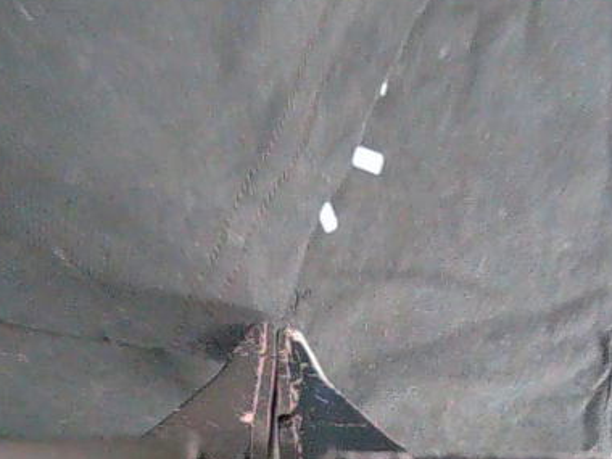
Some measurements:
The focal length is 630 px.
* **pixel (x=541, y=15) depth value:** 169 mm
* **pixel (x=171, y=8) distance to camera:** 135 mm
* **spatial distance pixel (x=171, y=8) to pixel (x=231, y=414):** 88 mm
